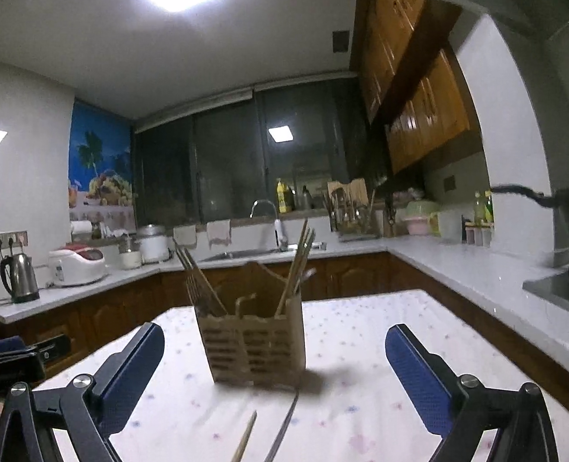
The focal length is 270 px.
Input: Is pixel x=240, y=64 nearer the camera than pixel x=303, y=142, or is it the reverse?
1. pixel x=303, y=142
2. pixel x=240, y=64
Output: 2. pixel x=240, y=64
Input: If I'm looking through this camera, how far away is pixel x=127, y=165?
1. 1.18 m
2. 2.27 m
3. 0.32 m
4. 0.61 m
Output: 2. 2.27 m
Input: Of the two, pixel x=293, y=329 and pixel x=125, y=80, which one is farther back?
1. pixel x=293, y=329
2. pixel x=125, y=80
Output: 2. pixel x=125, y=80
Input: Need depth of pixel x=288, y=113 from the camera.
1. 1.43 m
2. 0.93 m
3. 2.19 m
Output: 3. 2.19 m
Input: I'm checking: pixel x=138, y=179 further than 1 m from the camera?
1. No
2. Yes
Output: 2. Yes
